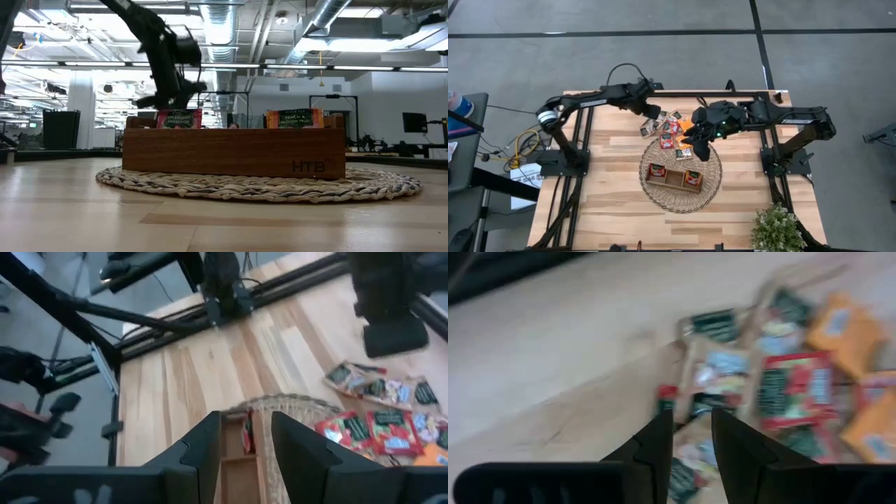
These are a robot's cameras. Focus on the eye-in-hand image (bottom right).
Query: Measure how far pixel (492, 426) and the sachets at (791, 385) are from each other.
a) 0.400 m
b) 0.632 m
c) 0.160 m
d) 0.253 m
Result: d)
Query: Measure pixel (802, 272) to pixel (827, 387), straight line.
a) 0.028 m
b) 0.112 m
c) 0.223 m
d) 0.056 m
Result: b)
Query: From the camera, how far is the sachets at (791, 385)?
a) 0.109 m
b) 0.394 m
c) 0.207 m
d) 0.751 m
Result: c)
